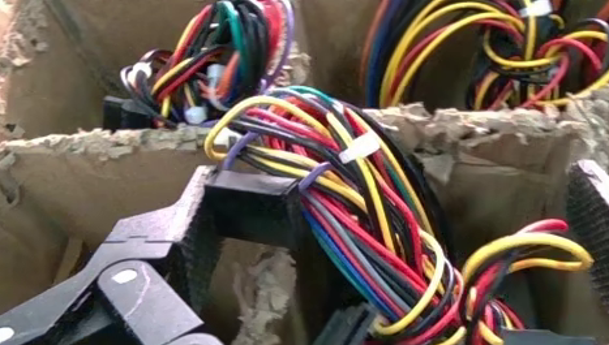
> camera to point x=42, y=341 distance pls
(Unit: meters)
The depth is 0.095 meters.
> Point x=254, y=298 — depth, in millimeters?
The depth is 146 millimeters.
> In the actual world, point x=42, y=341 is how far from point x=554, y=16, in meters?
Just about 0.205 meters.
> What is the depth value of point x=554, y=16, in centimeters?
The depth is 21.4 centimeters.
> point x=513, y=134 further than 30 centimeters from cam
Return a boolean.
false
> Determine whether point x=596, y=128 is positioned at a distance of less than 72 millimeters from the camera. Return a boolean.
false
